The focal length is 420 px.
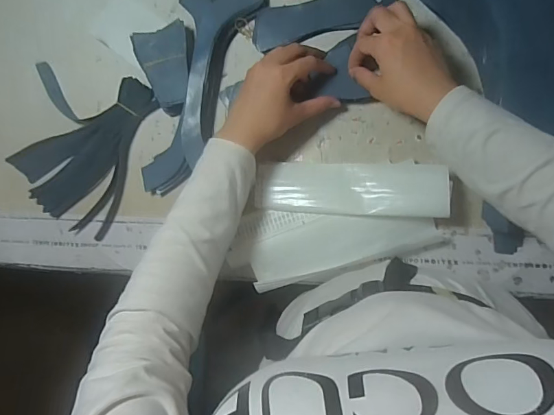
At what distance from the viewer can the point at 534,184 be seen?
0.316 meters

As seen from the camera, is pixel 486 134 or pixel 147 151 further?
pixel 147 151

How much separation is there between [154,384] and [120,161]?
0.950 ft

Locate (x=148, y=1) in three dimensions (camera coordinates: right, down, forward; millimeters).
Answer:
(-159, -257, 521)

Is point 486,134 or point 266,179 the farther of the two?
point 266,179

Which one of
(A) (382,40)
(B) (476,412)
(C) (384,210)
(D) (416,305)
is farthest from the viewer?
(C) (384,210)

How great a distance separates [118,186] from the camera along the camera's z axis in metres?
0.518

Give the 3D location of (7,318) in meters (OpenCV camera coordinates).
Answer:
(-1.190, 0.489, 1.933)

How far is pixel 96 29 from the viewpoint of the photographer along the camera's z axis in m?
0.529

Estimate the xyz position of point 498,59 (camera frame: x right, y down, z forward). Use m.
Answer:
(0.208, -0.140, 0.382)

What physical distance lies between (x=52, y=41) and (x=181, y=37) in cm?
18.5

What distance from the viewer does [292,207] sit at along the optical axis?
45.8 centimetres

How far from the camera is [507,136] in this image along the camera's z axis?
329 millimetres

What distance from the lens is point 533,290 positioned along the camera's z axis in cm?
43.7

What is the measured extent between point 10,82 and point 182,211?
329 mm

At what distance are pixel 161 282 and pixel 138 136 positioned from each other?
8.78 inches

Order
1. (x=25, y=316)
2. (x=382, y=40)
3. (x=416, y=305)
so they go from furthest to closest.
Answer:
(x=25, y=316)
(x=382, y=40)
(x=416, y=305)

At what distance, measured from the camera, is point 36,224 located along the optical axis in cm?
54.0

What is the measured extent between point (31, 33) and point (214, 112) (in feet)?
0.870

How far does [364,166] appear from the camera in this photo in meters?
0.445

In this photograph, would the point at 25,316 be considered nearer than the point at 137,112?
No

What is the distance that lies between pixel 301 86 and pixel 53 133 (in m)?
0.312

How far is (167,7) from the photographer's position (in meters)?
0.520
